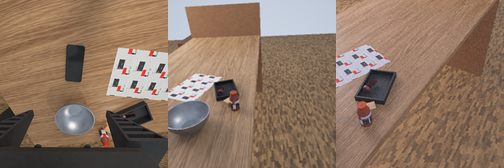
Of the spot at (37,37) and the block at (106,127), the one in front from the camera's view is the spot at (37,37).
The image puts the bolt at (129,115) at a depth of 44.9 cm.
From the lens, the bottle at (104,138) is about 44.7 cm away.
